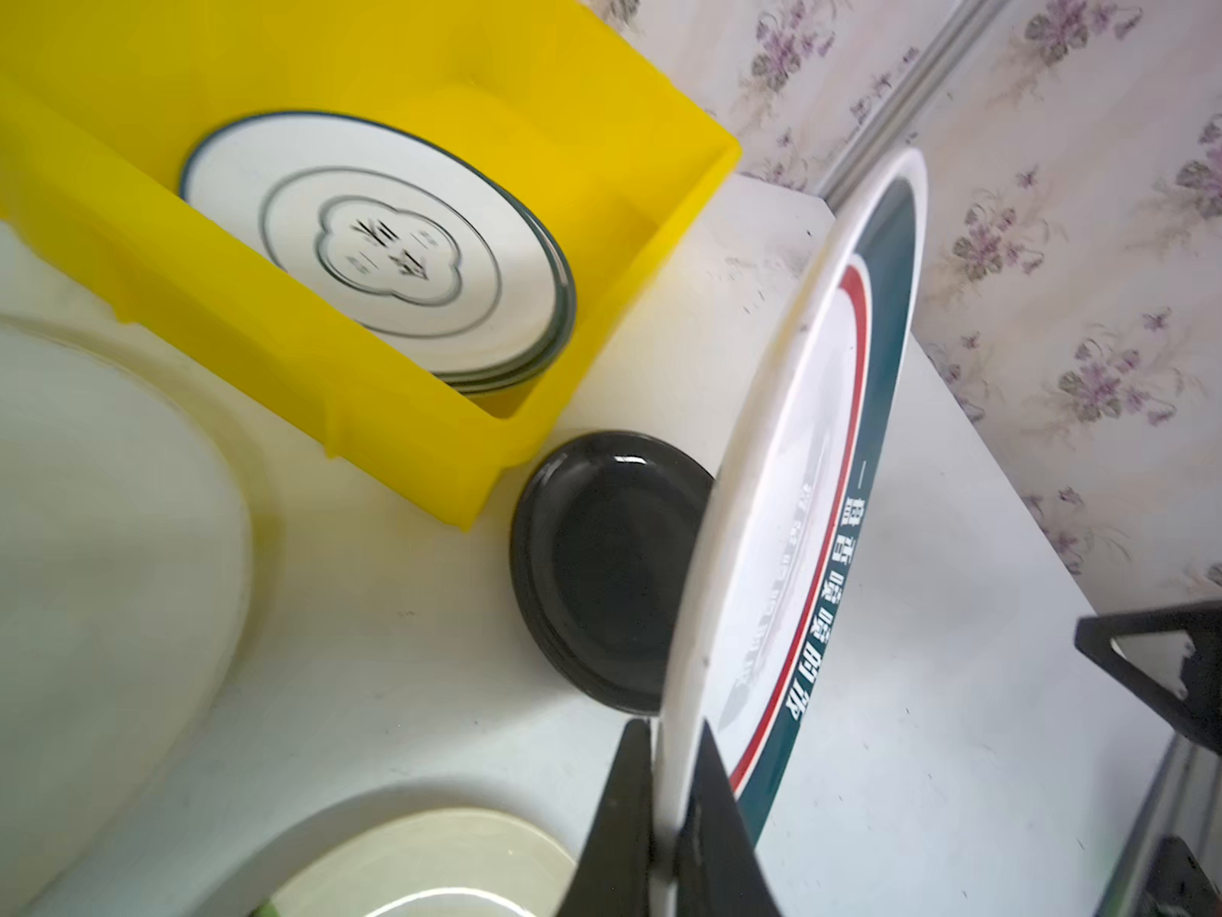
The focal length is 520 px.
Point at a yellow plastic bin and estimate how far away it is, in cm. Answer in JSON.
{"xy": [85, 90], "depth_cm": 21.1}
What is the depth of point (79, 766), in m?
0.162
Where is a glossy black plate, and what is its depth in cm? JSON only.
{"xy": [609, 510], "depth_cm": 30.0}
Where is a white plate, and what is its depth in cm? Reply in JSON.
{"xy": [370, 215], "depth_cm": 29.3}
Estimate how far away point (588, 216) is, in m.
0.431
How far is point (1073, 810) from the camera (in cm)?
37.9
